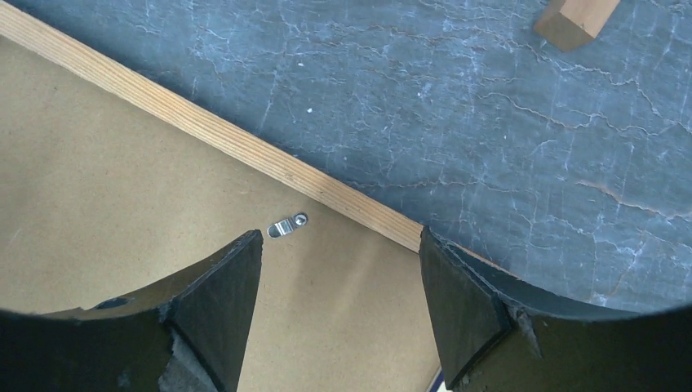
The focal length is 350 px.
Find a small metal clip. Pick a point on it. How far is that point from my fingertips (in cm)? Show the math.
Where the fingertips would meet: pixel (340, 237), depth ≈ 15.0 cm
Small metal clip: pixel (281, 228), depth ≈ 20.2 cm
Forward = object depth − fingertip depth = 20.2 − 15.0 = 5.2 cm
Right of the fingertips ≈ -3.4 cm
Down from the fingertips ≈ 0.1 cm
Straight-line distance = √(forward² + right² + down²) = √(5.2² + (-3.4)² + 0.1²) = 6.2 cm
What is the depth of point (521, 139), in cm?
21.0
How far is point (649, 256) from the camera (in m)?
0.22
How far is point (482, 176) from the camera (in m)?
0.21
